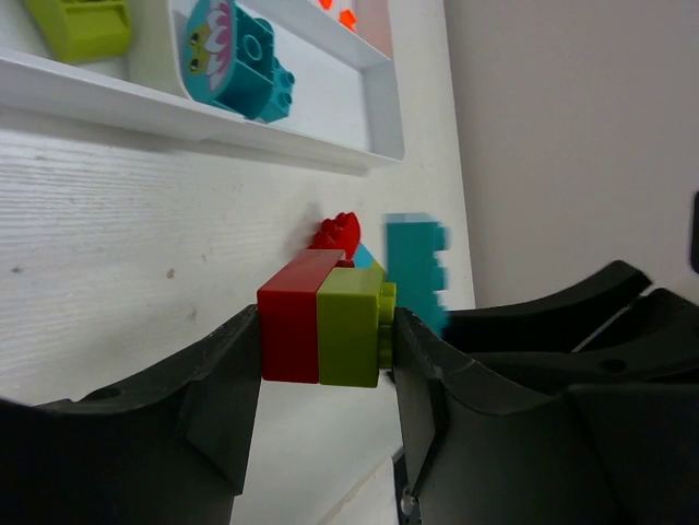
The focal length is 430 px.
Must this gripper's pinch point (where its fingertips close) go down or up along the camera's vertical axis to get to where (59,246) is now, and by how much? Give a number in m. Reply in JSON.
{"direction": "up", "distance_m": 0.026}

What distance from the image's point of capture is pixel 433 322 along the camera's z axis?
0.169 metres

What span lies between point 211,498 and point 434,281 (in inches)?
4.27

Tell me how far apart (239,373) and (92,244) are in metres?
0.132

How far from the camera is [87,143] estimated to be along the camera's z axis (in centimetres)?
19.7

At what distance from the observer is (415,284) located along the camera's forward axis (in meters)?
0.166

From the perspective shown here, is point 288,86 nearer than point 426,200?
Yes

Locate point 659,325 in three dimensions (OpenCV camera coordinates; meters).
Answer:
(0.120, 0.022, 0.165)

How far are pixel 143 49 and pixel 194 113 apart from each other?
0.041 metres

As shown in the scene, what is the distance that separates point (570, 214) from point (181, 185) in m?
0.614

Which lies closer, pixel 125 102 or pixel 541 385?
pixel 541 385

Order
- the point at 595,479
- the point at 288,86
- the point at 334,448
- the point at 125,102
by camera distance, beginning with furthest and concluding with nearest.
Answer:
the point at 334,448 → the point at 288,86 → the point at 125,102 → the point at 595,479

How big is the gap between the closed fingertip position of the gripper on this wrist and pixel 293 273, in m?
0.021

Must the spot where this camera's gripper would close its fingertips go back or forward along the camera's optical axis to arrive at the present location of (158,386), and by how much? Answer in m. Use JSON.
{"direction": "back", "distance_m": 0.071}

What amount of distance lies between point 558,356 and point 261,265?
194 millimetres

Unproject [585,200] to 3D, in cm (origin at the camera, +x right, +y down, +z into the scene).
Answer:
(36.1, -10.5, 65.4)

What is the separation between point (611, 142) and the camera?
62.9cm

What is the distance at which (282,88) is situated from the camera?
28.6 cm

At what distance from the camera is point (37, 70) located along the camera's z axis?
0.144 m

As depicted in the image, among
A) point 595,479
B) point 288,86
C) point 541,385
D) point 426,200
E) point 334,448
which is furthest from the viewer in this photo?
point 426,200

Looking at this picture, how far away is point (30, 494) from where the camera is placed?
42mm

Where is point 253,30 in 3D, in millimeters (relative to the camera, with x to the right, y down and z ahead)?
(-54, -131, 233)

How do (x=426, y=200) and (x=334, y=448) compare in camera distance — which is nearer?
(x=334, y=448)

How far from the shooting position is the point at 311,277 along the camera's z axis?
0.490 feet

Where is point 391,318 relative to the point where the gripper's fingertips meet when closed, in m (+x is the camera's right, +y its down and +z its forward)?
(0.019, 0.000, -0.012)

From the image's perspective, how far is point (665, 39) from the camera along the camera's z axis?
586 mm

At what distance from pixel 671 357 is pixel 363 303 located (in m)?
0.105
